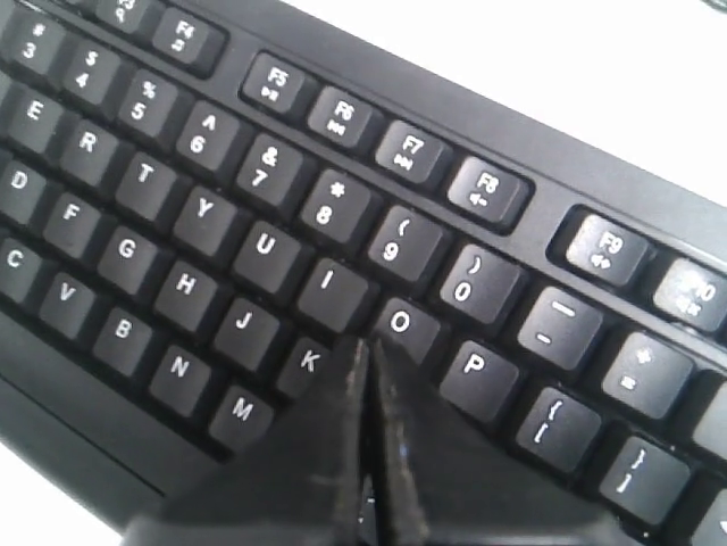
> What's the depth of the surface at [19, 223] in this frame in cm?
15.3 centimetres.
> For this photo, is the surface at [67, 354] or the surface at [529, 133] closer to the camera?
The surface at [529, 133].
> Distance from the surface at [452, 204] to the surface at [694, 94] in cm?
7.1 centimetres.
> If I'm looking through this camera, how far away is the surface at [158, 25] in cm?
14.7 centimetres.
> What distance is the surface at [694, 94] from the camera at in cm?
14.2 centimetres.
